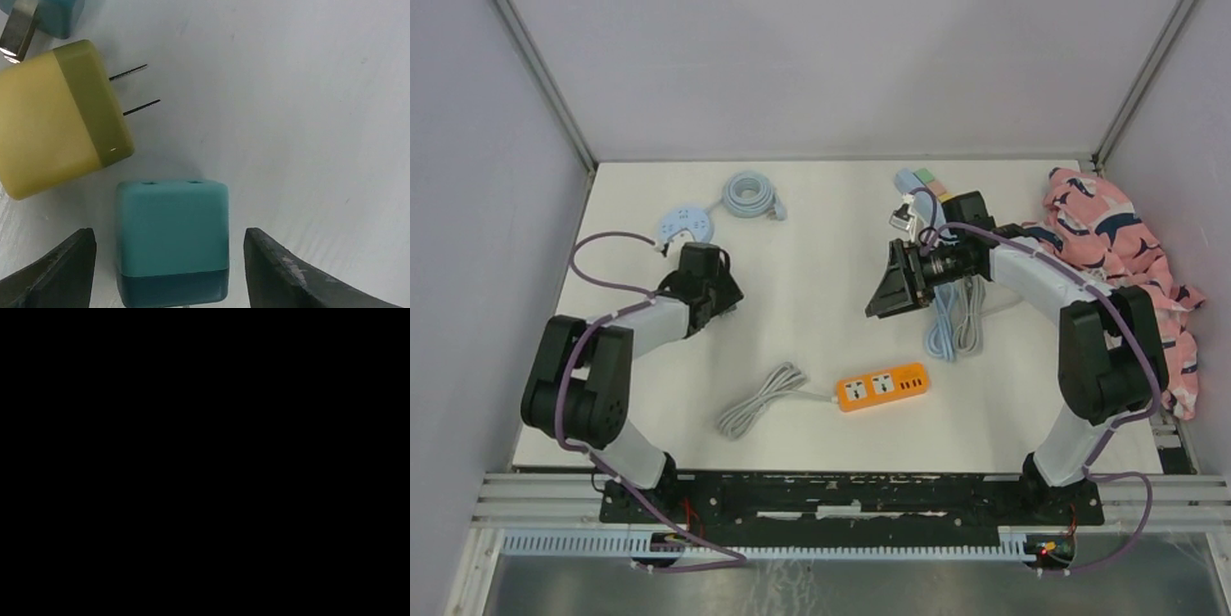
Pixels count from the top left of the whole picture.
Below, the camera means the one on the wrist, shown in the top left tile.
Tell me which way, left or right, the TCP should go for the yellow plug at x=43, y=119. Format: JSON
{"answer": "left"}
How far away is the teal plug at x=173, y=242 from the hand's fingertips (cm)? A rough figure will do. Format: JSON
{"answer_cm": 1}
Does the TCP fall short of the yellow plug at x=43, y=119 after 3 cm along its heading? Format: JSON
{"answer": false}
